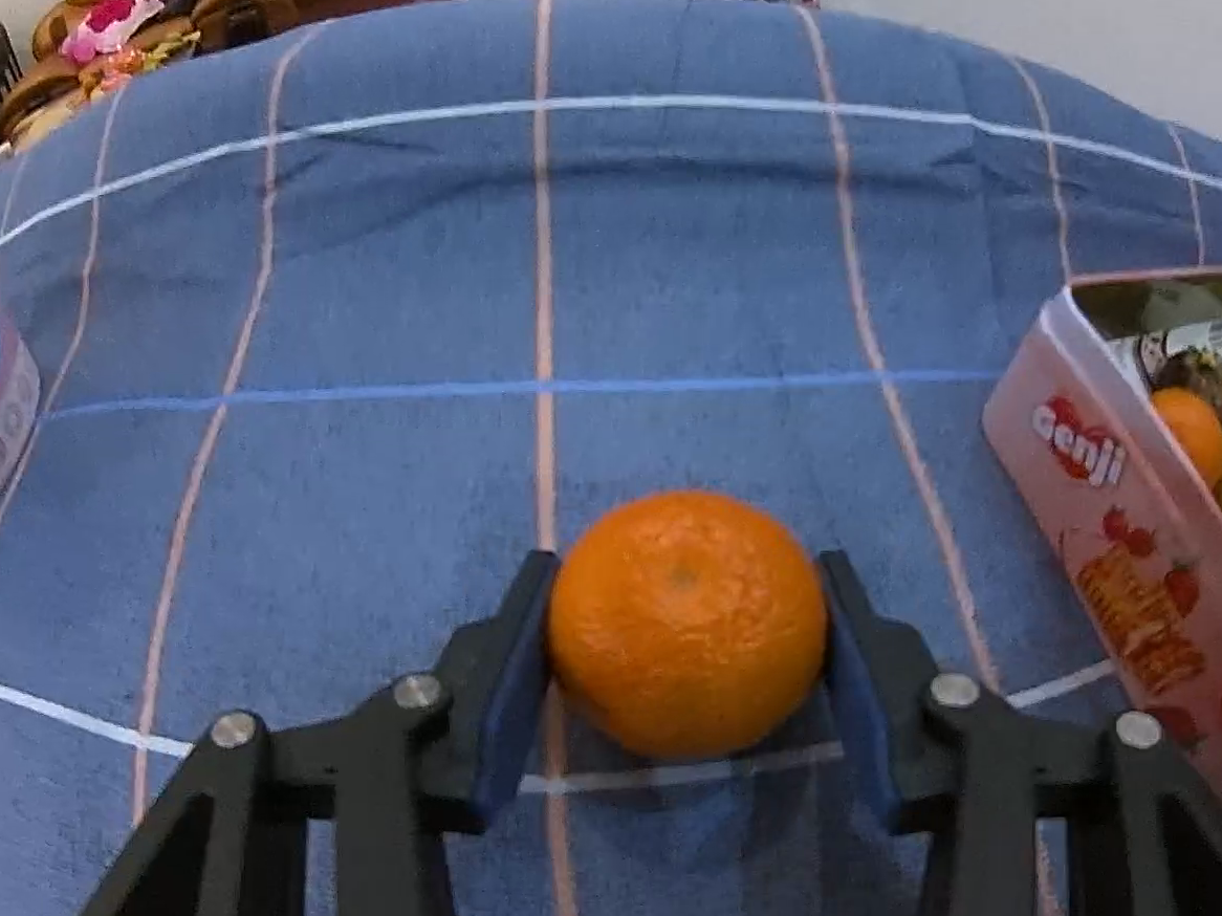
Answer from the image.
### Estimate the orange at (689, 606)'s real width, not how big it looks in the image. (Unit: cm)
About 4 centimeters

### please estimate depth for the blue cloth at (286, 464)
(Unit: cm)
About 13 centimeters

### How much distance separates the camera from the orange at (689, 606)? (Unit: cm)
About 9 centimeters

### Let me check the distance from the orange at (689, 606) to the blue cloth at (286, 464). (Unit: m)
About 0.11 meters

